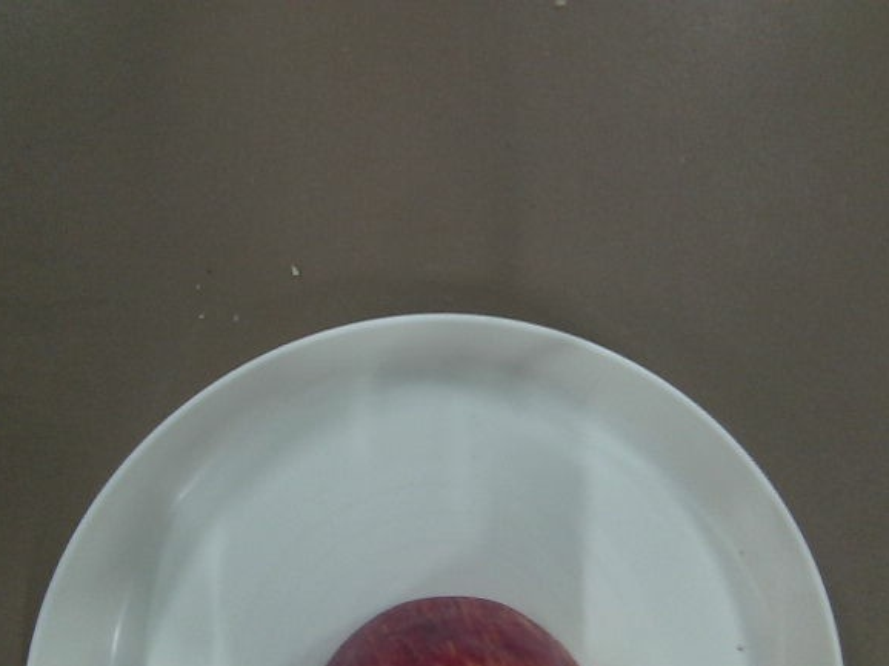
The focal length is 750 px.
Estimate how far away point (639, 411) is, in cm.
19.4
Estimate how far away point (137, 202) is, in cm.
20.1
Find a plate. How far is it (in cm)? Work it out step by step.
Position in the image: (243, 525)
Endpoints: (79, 526), (797, 526)
Apparent size = 797 - 79 = 718 px
True size ≈ 17.9 cm
Depth = focal length · true size / apparent size = 750 · 17.9 / 718 = 18.7 cm
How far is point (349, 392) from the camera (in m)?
0.193
